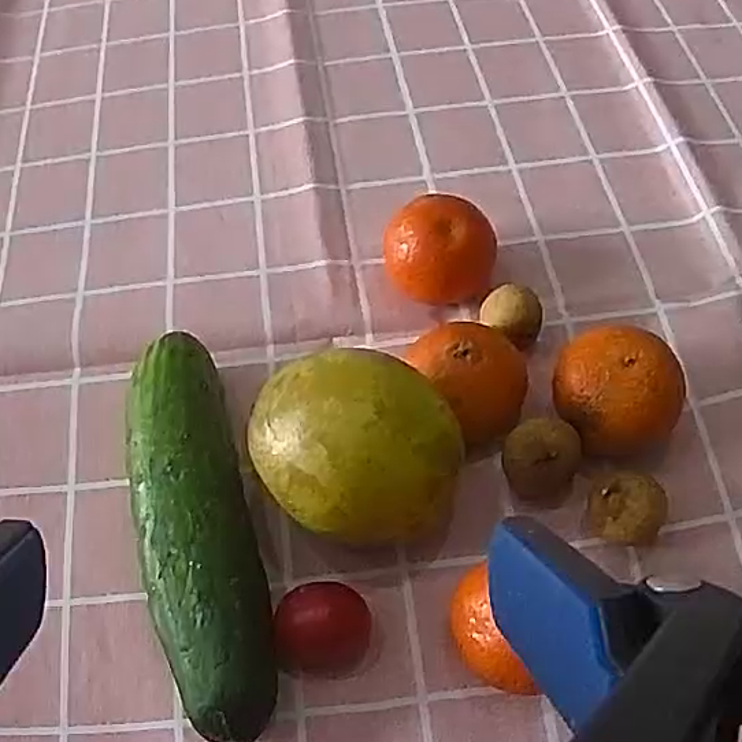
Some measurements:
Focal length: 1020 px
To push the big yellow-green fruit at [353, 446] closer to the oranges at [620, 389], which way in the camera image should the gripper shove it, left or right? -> Right
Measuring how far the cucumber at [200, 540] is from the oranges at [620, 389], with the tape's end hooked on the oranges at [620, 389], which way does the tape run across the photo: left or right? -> Left
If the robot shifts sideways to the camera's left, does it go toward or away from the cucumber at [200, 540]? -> Toward
